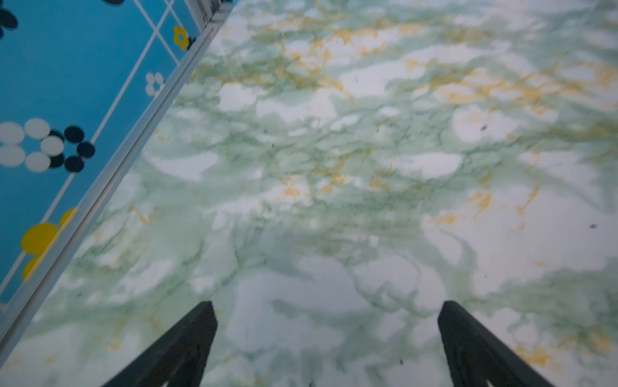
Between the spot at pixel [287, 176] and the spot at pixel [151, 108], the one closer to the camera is the spot at pixel [287, 176].
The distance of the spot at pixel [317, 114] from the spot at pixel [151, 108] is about 20.8 centimetres.
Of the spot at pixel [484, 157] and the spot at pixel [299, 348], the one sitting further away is the spot at pixel [484, 157].
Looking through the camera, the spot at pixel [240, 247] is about 18.2 centimetres away.
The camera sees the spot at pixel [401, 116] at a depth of 21.8 centimetres.
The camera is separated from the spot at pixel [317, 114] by 23.2 centimetres.
